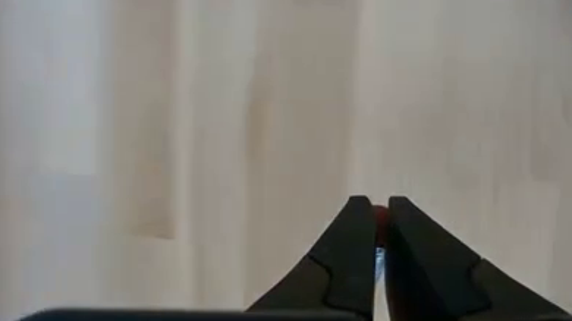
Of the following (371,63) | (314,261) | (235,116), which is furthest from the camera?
(235,116)

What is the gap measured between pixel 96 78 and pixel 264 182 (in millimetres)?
113

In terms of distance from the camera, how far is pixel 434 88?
204 mm

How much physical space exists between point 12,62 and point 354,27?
0.204 meters

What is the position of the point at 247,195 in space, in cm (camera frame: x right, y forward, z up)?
(-1.9, 24.5, -1.8)

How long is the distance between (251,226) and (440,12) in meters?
0.138

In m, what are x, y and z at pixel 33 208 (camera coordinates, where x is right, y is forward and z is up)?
(-0.150, 0.298, -0.028)

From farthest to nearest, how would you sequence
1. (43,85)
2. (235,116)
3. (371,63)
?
(43,85)
(235,116)
(371,63)

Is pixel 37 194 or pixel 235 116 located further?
pixel 37 194

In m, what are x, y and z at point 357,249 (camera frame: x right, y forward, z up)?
(0.012, 0.077, -0.014)

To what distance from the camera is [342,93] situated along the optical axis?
219mm

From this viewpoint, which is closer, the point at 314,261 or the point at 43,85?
the point at 314,261

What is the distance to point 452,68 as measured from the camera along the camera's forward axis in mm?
199

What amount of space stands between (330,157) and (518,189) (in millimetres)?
85

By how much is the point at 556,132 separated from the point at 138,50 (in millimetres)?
208

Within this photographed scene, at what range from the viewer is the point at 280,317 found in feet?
0.118

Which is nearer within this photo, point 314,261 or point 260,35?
point 314,261

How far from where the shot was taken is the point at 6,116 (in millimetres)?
296

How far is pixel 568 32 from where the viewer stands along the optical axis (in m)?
0.181

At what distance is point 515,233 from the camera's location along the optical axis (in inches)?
7.86

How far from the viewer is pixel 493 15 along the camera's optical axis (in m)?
0.190

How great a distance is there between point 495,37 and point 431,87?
0.033m

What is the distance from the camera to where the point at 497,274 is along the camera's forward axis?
68mm
